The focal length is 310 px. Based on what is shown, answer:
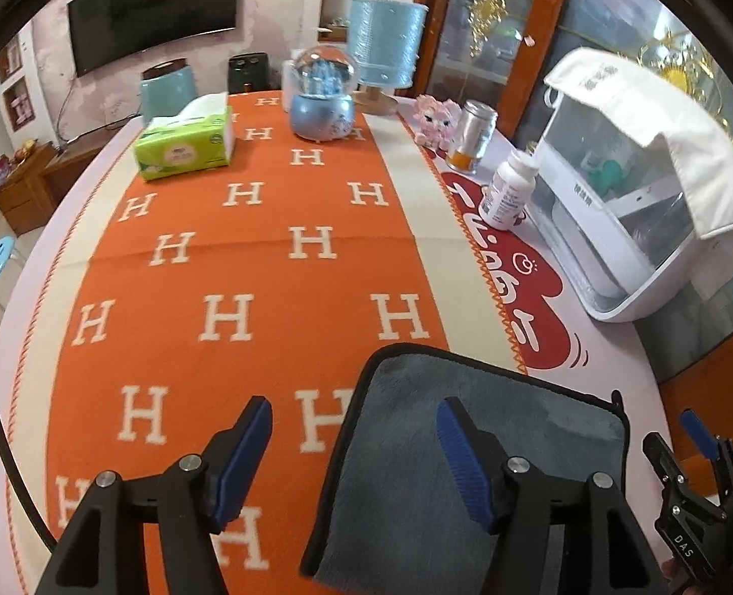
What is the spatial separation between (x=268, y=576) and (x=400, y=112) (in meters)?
0.720

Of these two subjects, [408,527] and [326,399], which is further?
[326,399]

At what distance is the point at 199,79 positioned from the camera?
134.0 cm

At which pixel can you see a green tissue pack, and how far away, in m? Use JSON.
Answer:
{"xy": [185, 140], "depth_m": 0.312}

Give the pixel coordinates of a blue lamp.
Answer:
(385,42)

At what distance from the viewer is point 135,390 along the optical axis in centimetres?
18.9

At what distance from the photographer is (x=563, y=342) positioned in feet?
0.930

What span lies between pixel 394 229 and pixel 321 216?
80 millimetres

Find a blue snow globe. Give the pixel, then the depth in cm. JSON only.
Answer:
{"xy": [322, 102], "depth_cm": 38.3}

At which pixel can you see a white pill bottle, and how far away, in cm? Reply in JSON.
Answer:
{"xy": [506, 191], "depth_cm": 32.7}

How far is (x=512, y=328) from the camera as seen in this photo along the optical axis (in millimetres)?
281

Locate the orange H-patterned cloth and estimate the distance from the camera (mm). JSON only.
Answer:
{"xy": [262, 263], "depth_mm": 279}

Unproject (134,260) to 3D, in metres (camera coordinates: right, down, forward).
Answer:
(-0.243, -0.044, 0.259)

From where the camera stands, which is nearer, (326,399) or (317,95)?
(326,399)

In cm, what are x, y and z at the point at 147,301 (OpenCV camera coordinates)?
(-20.2, 0.0, 23.5)

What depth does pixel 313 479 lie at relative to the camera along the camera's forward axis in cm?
18.0

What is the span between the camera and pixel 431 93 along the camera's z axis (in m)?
1.156

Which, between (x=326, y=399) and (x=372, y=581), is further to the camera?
(x=326, y=399)

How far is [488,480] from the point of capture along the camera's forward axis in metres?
0.067

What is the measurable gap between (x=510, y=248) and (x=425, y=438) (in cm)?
26.3

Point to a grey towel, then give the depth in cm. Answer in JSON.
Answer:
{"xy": [403, 466], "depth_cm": 18.1}

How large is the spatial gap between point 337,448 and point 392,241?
0.213 metres

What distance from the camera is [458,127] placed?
40.2cm
